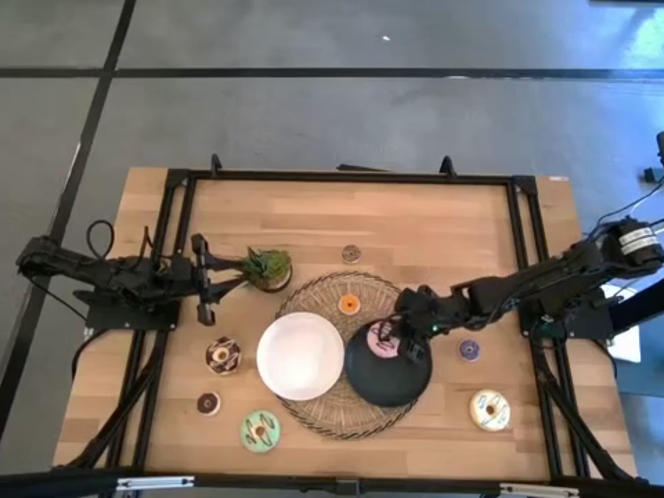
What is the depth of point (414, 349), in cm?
86.7
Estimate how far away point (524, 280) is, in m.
0.746
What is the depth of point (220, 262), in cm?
87.8
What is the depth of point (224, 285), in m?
0.862
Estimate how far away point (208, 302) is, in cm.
85.6
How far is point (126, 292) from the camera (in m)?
0.841
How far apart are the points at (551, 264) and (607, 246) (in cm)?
10.7
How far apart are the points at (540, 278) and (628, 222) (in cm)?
16.1
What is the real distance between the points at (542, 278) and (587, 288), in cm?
15.3
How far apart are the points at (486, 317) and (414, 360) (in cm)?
16.9
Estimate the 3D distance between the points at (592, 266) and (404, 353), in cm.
36.6
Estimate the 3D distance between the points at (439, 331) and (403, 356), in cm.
8.7
